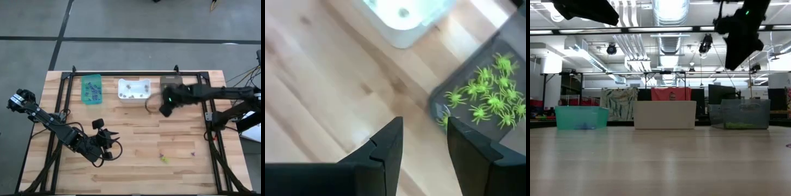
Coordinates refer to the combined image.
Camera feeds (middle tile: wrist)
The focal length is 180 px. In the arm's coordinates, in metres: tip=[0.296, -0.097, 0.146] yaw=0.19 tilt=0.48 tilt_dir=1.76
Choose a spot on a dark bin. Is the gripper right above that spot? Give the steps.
Dark bin: at (521, 81)
Spot straight below the gripper: (419, 122)
Offset right in the picture ~ 0.161 m
Offset up in the picture ~ 0.063 m
Picture right, in the arm's axes = (cos(yaw), sin(yaw)) = (cos(0.19), sin(0.19)) = (0.982, 0.189)
Picture up, in the arm's axes = (-sin(yaw), cos(yaw)) = (-0.189, 0.982)
Move = offset right * picture right + offset up * picture up = 0.161 * (0.982, 0.189) + 0.063 * (-0.189, 0.982) = (0.146, 0.092) m
New position = tip + move = (0.296, -0.097) + (0.146, 0.092) = (0.442, -0.005) m
Length of the move = sqrt(0.146**2 + 0.092**2) = 0.173 m
Lined up (within 0.02 m)? 0.173 >= 0.02, so no
